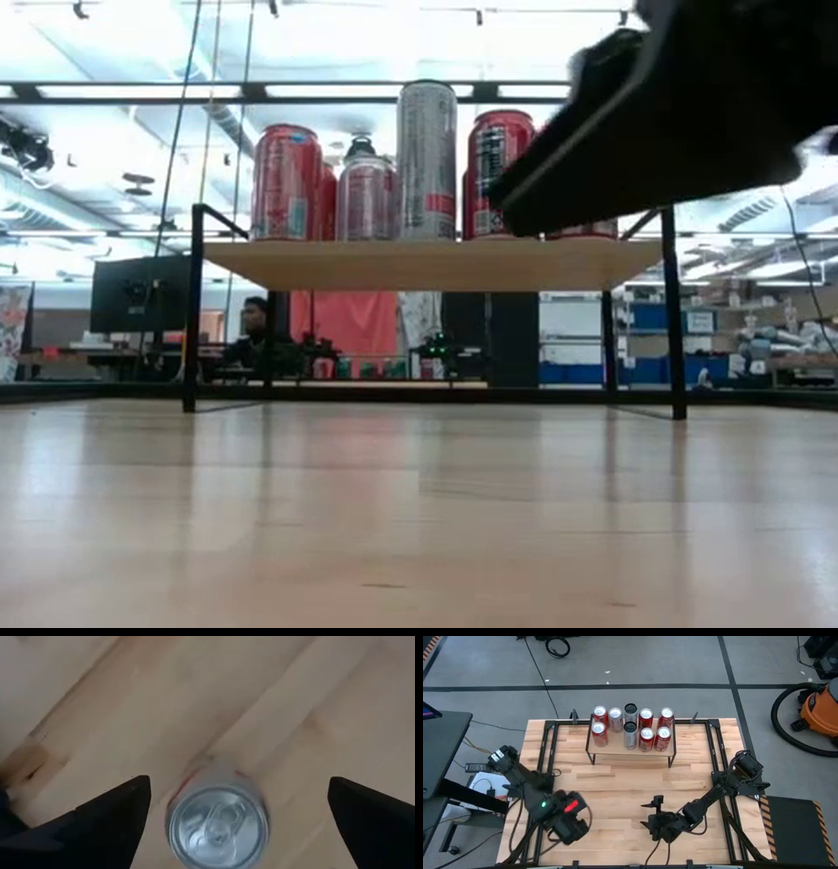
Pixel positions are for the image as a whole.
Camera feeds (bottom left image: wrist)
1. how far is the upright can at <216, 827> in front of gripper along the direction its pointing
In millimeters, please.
roughly 35 millimeters
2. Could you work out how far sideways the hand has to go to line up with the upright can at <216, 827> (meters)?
0.010 meters to the left
